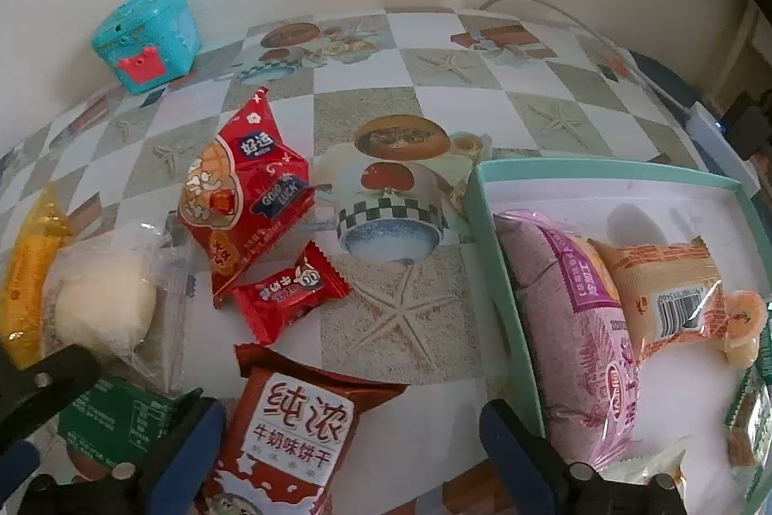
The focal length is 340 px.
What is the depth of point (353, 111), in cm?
18.3
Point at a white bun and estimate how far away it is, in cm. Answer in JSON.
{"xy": [107, 311], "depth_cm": 11.7}
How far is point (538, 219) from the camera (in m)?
0.106
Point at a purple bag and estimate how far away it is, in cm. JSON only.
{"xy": [581, 352], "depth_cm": 8.7}
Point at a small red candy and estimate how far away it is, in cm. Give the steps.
Location: (290, 300)
Opposite edges: (245, 320), (334, 266)
Apparent size = √((334 - 245)² + (320 - 266)²) = 104 px
Actual size ≈ 4.3 cm
Depth = focal length · actual size / apparent size = 340 · 4.3 / 104 = 14.1 cm
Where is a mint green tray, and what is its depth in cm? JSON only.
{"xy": [499, 272], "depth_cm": 11.5}
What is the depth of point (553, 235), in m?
0.101
